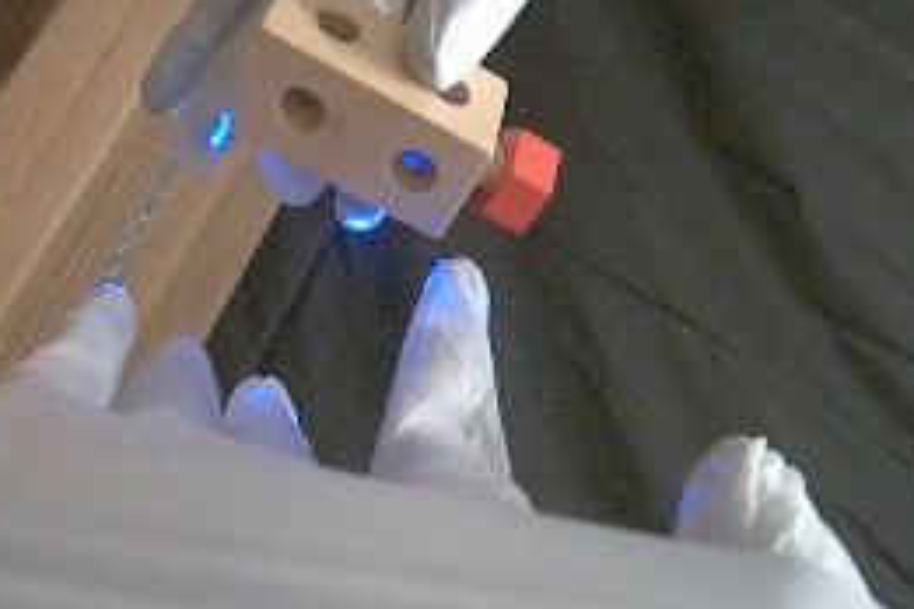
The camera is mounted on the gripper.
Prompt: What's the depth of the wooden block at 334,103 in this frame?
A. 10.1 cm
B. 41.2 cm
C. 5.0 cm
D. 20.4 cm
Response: D

